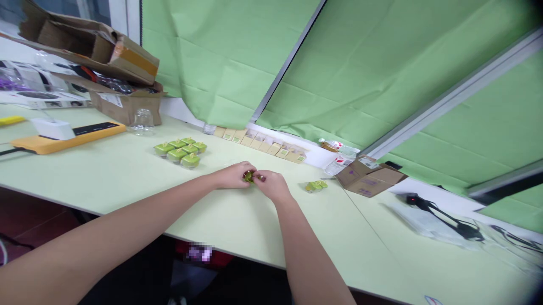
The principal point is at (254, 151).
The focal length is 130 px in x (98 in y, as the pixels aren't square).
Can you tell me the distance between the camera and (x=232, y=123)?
64.2cm

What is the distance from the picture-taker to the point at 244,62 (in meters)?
0.548

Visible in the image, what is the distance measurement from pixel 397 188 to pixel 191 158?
118.1 cm

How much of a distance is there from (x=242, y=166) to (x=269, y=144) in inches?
14.85

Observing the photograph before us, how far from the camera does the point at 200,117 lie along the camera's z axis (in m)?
0.652

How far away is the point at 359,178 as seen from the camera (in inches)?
24.27

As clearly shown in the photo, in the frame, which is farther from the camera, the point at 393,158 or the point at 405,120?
the point at 393,158

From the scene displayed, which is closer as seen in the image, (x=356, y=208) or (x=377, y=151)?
(x=356, y=208)

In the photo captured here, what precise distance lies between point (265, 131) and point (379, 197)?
0.764 meters

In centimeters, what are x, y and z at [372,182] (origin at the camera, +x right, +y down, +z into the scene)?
(54.0, 18.9, 61.0)

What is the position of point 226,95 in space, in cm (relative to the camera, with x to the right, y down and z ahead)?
(-12.2, -33.2, 59.5)

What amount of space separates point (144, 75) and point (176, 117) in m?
0.280

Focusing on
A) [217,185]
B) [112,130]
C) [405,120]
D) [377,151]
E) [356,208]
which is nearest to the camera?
[217,185]

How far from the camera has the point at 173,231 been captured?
0.251m

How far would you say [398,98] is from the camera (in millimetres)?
619

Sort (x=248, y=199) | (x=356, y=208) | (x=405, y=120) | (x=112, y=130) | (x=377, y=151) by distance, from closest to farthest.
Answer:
1. (x=248, y=199)
2. (x=112, y=130)
3. (x=356, y=208)
4. (x=405, y=120)
5. (x=377, y=151)

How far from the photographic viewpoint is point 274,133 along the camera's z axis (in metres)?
0.730

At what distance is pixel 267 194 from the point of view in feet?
1.137

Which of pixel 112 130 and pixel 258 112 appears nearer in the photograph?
pixel 112 130

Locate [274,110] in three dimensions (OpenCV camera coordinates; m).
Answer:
(0.114, -0.302, 0.743)

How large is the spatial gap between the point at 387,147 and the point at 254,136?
0.757 m

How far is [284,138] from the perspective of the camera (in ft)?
2.442

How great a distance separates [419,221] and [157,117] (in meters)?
1.265
